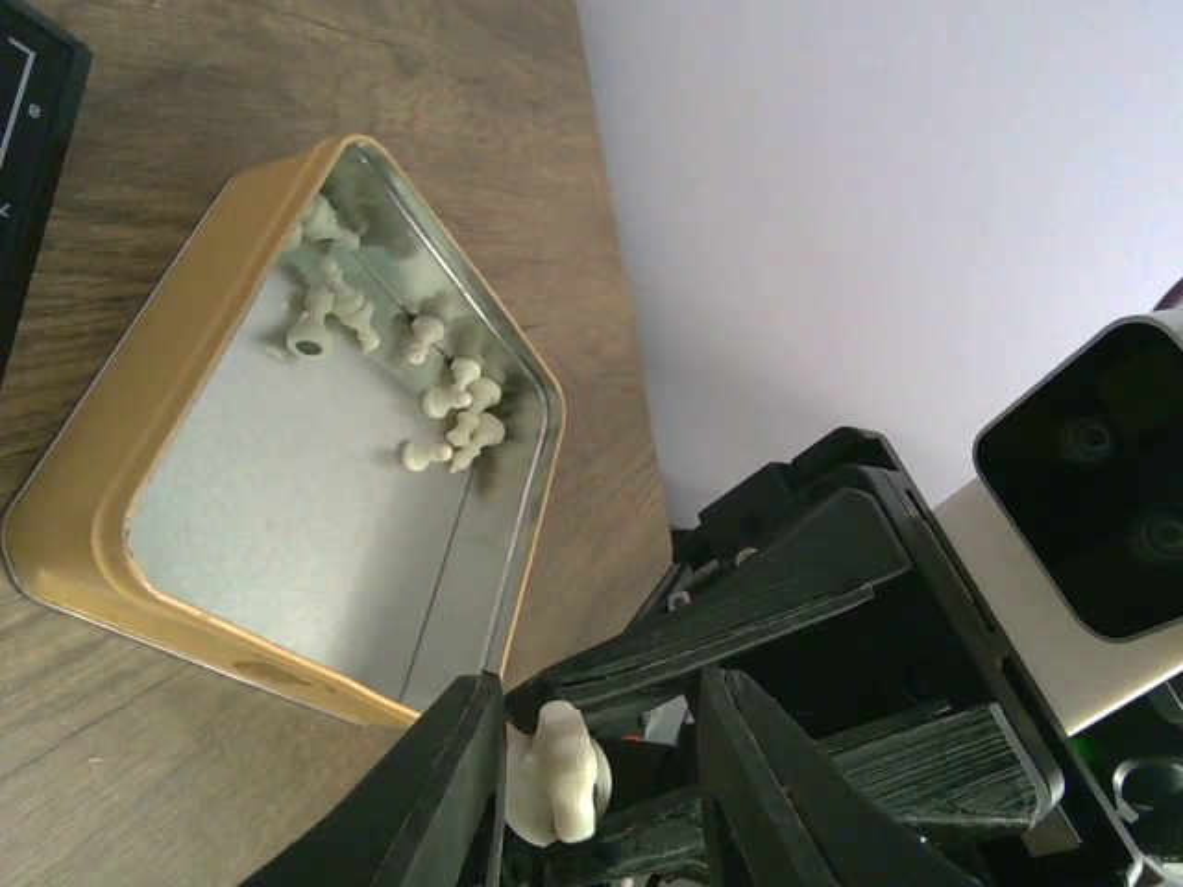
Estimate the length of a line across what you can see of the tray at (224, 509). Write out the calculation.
Actual size: about 19.2 cm
Edge pixels: (135, 324), (524, 583)
Size in pixels = sqrt((524 - 135)^2 + (583 - 324)^2) = 467 px
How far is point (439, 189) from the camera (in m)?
0.396
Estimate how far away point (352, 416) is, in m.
0.323
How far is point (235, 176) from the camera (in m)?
0.275
